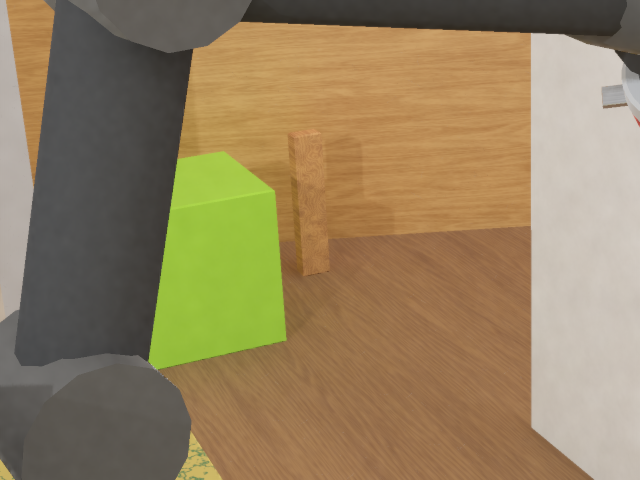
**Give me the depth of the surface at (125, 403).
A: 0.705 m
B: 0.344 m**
A: 0.705 m

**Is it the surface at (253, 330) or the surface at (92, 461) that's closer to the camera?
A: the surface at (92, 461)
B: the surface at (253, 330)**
A: the surface at (92, 461)

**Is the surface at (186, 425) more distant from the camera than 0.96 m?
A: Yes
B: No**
B: No

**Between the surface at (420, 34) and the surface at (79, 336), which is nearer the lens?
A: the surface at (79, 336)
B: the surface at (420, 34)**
A: the surface at (79, 336)

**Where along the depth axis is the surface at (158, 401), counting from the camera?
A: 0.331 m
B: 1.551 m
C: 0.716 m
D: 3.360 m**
C: 0.716 m

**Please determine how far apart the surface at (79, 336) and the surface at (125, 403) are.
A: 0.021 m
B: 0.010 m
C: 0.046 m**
C: 0.046 m

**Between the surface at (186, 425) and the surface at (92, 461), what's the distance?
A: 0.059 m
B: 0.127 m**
A: 0.059 m

